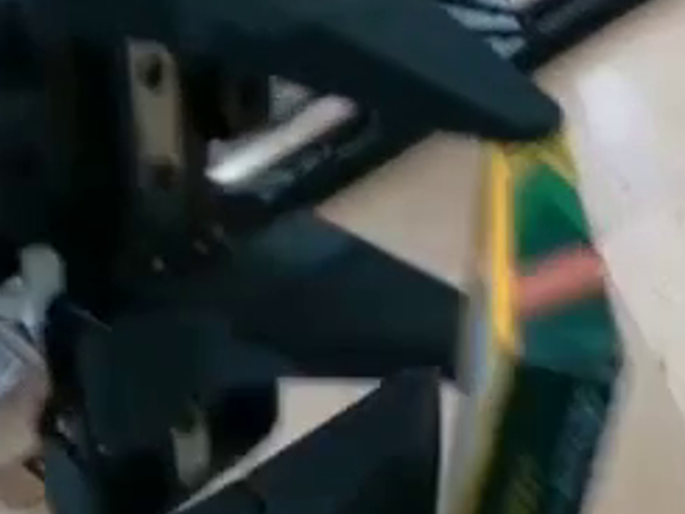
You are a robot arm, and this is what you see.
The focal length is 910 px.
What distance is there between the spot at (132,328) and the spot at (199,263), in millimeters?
23mm

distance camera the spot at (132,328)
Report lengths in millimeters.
170mm

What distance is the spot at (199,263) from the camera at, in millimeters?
188mm

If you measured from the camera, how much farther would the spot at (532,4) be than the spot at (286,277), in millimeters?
432mm

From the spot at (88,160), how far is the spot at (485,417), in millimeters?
115mm

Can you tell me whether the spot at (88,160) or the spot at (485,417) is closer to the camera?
the spot at (485,417)

